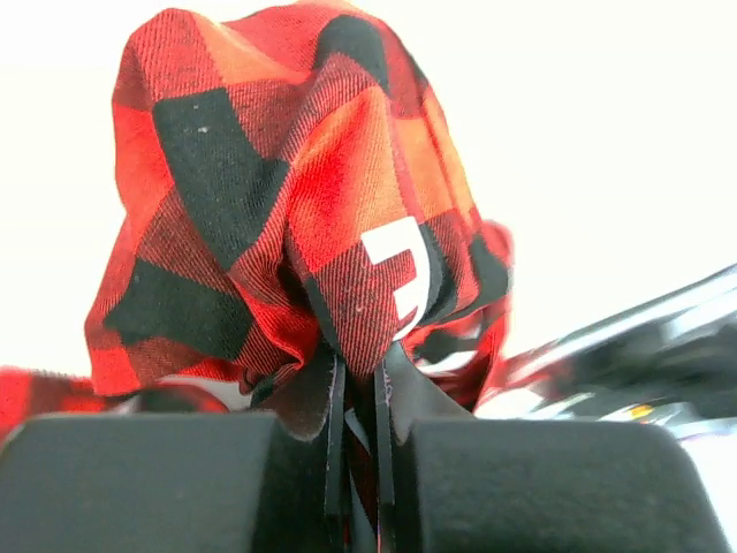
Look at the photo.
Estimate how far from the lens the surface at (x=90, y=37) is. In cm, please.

approximately 34.6 centimeters

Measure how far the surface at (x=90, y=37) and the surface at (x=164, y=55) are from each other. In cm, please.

approximately 30.8 centimeters

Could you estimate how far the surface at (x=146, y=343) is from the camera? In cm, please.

approximately 13.7 centimeters

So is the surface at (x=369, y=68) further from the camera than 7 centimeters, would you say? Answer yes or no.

yes

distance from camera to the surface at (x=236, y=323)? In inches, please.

approximately 5.1 inches

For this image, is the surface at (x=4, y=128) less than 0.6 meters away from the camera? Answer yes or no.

yes

